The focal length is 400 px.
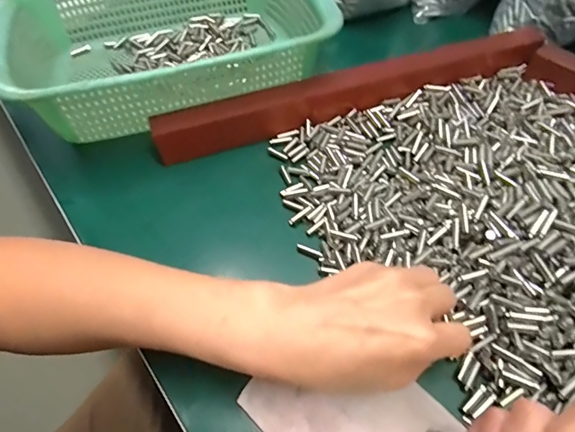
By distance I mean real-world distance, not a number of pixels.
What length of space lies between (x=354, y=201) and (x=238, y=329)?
155 mm

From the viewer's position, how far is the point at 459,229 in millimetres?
286

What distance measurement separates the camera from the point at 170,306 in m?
0.214

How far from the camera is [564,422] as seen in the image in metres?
0.161

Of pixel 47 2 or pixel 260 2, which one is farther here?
pixel 260 2

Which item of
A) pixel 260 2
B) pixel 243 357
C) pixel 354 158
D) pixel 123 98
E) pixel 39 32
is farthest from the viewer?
pixel 260 2

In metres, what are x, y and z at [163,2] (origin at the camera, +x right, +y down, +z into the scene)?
(-0.144, -0.248, 0.461)

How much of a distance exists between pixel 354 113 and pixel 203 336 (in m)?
0.265

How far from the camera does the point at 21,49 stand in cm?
38.3

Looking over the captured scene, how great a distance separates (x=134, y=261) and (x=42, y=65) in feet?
0.970

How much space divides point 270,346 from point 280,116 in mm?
230

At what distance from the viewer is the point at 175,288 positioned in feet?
0.727

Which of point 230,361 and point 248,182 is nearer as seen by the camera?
point 230,361

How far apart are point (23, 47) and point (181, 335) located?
0.349 m

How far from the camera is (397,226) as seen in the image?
0.972 feet

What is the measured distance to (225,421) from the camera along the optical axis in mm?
243

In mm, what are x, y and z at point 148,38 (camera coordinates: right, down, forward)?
(-160, -205, 460)

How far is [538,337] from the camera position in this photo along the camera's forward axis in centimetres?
24.8

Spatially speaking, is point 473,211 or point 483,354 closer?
point 483,354

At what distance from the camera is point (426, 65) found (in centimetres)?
38.9

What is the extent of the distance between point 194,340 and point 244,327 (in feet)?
0.089

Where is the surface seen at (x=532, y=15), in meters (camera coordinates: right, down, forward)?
(0.260, -0.212, 0.421)

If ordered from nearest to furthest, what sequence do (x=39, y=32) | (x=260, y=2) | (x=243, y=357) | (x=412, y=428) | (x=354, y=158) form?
(x=243, y=357) < (x=412, y=428) < (x=354, y=158) < (x=39, y=32) < (x=260, y=2)
